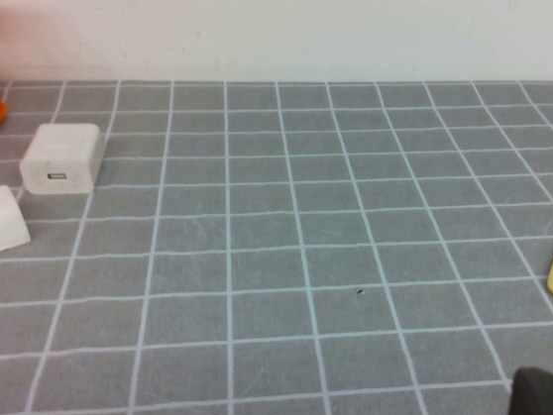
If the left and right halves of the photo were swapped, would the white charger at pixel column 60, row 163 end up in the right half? Yes
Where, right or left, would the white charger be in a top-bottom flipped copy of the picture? Left
